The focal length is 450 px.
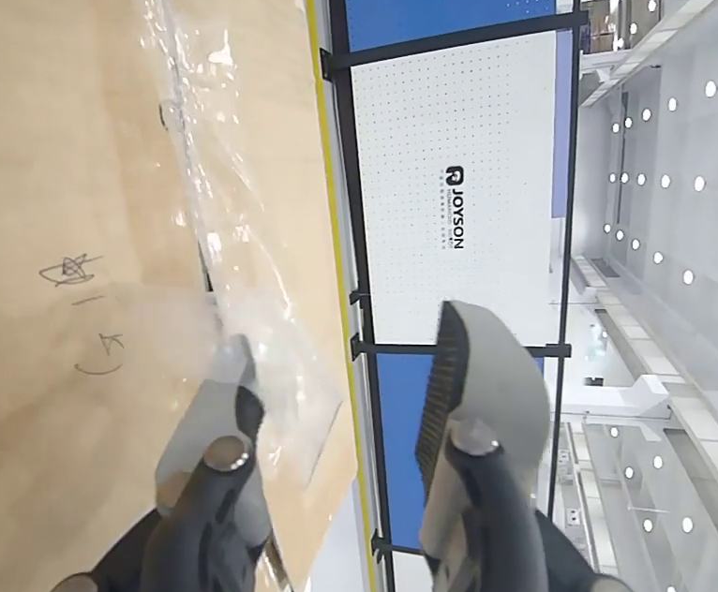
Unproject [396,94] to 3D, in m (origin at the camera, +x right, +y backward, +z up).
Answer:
(0.174, -2.196, 0.958)

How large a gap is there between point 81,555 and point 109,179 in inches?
4.04

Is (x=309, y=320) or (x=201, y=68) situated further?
(x=309, y=320)

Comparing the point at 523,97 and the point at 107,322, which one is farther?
the point at 523,97

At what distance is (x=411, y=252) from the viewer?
2404 mm

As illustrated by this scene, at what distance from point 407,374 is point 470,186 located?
1.080 m

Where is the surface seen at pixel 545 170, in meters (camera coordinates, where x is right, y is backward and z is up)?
(0.861, -2.095, 0.572)

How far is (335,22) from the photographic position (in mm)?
2124

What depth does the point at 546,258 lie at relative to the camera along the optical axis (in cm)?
218.6

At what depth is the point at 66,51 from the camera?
0.115 m

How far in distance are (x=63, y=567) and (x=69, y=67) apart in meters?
0.129

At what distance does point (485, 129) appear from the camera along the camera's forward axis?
2.128m

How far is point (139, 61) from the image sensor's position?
13.8 cm

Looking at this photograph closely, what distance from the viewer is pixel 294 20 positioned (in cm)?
23.7

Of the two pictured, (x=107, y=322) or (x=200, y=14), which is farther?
(x=200, y=14)

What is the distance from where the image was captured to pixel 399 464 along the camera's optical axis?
2.732m

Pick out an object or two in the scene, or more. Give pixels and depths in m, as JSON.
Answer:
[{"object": "tape", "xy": [201, 132], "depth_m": 0.165}]

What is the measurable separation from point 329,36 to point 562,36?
1056mm
